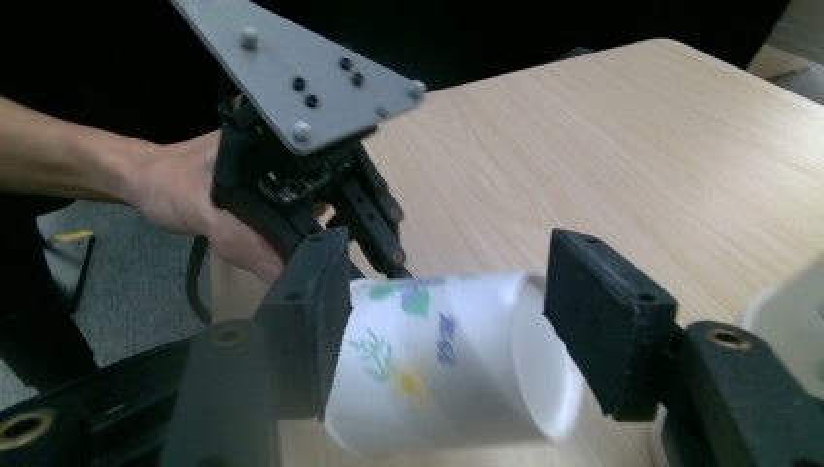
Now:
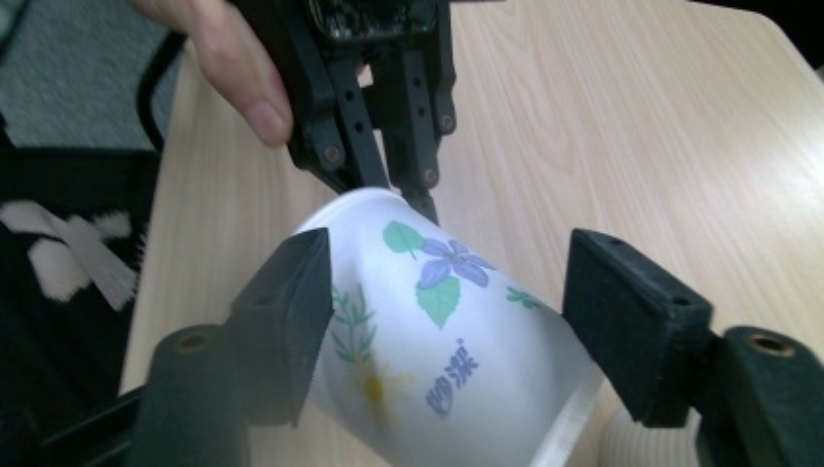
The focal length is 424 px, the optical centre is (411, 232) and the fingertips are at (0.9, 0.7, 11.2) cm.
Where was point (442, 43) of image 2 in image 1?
[366, 168]
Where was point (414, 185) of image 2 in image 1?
[391, 267]
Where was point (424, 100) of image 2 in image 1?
[370, 208]
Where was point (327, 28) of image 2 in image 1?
[279, 199]
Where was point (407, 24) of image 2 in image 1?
[333, 169]
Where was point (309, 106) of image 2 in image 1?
[287, 250]
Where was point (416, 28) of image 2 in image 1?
[339, 168]
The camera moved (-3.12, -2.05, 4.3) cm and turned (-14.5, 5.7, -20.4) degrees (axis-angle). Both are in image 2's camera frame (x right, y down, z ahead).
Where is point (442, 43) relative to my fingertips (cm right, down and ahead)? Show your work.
In image 1: (366, 168)
Lens distortion: small
With the camera's turn undone = (366, 168) rotated by (14.5, -5.7, 20.4) degrees = (366, 31)
Disparity in x = 366 - 442 = -76 px
Pixels from centre = 366 - 411 = -45 px
Depth = (focal length · move right - pixels from centre · move ahead) / disparity = (424 · (-3.12) - (-45) · 4.3) / (-76) = (-1322.88 - (-193.5)) / (-76) = -1129.38 / (-76) = 14.9 cm
Right of the camera = (x - centre x) · depth / focal length = (442 - 411) · 14.9 / 424 = 1.1 cm
Down from the camera = (y - centre y) · depth / focal length = (43 - 232) · 14.9 / 424 = -6.6 cm
Offset = (right, down, depth) - fingertips = (1.1, -6.6, 14.9) - (0.9, 0.7, 11.2) = (0.2, -7.3, 3.7) cm
Between the fingers? no
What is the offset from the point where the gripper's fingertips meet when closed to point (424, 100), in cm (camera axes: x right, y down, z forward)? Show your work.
In image 1: (370, 208)
Lens distortion: small
With the camera's turn undone = (370, 208) rotated by (14.5, -5.7, 20.4) degrees = (356, 76)
Disparity in x = 356 - 424 = -68 px
Pixels from centre = 356 - 411 = -55 px
Depth = (focal length · move right - pixels from centre · move ahead) / disparity = (424 · (-3.12) - (-55) · 4.3) / (-68) = (-1322.88 - (-236.5)) / (-68) = -1086.38 / (-68) = 16.0 cm
Right of the camera = (x - centre x) · depth / focal length = (424 - 411) · 16.0 / 424 = 0.5 cm
Down from the camera = (y - centre y) · depth / focal length = (100 - 232) · 16.0 / 424 = -5.0 cm
Offset = (right, down, depth) - fingertips = (0.5, -5.0, 16.0) - (0.9, 0.7, 11.2) = (-0.4, -5.7, 4.8) cm
Between the fingers? no
